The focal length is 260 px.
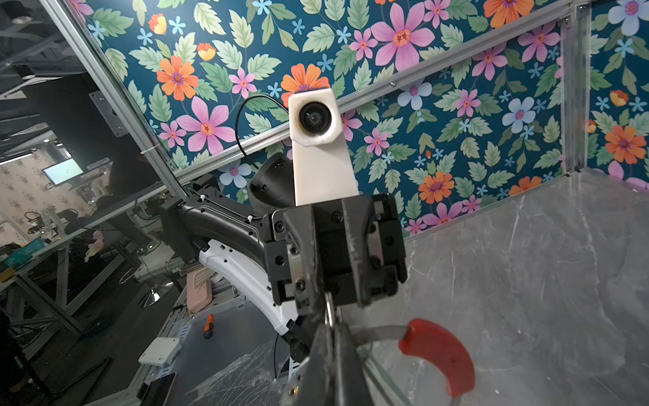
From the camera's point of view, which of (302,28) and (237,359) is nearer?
(302,28)

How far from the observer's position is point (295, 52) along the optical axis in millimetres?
583

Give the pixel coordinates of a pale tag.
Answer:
[387,381]

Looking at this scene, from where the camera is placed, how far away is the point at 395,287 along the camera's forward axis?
190 millimetres

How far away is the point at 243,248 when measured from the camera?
35.3 cm

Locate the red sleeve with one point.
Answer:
(441, 357)

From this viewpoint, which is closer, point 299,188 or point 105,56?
point 299,188

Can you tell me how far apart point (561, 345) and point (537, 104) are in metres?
0.554

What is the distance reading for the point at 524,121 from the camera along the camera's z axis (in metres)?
0.676

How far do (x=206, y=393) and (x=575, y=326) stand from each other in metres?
0.707

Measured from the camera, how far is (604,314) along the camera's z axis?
1.335 feet

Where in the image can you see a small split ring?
[329, 307]

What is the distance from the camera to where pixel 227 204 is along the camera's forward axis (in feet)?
1.243

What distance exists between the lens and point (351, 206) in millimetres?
169

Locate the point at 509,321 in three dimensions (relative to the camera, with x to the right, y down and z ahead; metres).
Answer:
(0.325, 0.195, 0.459)

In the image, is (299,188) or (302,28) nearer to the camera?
(299,188)

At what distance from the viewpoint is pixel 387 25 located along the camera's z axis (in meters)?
0.567

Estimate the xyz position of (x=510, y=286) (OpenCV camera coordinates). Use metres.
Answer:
(0.363, 0.152, 0.507)

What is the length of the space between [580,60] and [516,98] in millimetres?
146

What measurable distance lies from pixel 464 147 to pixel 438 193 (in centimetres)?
13.8
